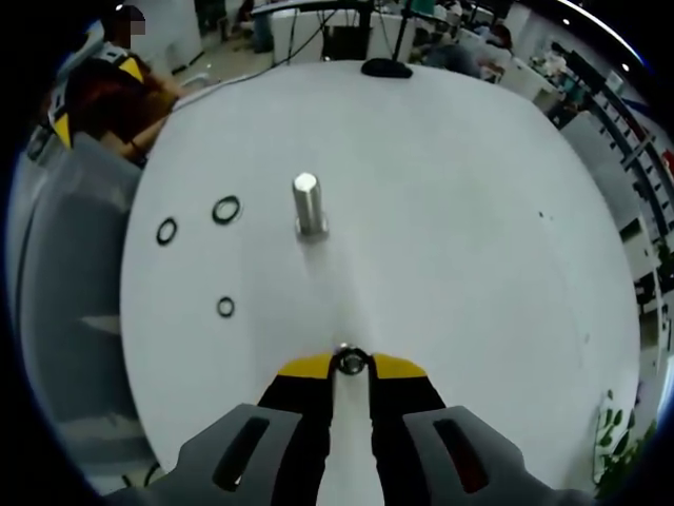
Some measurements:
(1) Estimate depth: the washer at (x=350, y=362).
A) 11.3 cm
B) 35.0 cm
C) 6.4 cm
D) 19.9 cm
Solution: A
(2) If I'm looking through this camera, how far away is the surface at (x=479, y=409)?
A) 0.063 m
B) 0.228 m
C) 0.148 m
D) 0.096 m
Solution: C
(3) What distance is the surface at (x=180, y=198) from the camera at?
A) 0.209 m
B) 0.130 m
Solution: A
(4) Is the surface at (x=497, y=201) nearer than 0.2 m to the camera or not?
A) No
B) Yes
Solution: A
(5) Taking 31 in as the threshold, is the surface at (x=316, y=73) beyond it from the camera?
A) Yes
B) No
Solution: B
